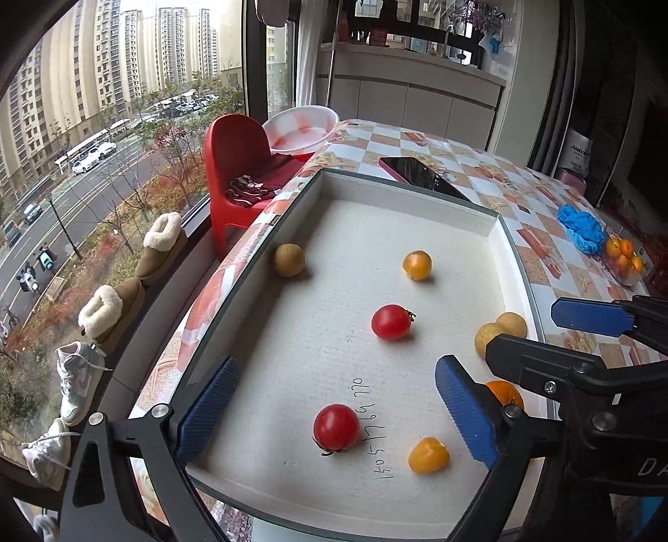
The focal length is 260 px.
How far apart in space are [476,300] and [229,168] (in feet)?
2.723

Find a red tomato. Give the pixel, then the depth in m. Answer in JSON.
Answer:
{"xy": [336, 427], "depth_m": 0.105}

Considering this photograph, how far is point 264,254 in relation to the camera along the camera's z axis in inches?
6.94

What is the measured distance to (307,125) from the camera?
1.143 meters

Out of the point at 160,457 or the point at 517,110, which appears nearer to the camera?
the point at 160,457

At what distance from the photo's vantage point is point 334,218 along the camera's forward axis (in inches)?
9.94

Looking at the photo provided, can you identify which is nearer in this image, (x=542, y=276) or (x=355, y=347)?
(x=355, y=347)

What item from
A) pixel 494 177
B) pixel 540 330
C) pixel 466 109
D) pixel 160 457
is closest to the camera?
pixel 160 457

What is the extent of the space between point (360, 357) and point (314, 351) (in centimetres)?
2.8

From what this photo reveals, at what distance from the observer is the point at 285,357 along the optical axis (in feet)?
0.497

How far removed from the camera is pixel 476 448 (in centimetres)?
6.1

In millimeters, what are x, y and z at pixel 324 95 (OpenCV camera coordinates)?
(-78, -1164, 1267)

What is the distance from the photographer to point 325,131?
1115mm

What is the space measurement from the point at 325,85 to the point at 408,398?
5.541 ft

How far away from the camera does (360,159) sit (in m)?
0.377

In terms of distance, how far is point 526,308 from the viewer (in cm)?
16.2

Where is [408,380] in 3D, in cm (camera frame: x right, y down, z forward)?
(4.4, 5.9, 14.6)

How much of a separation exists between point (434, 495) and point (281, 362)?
121 mm
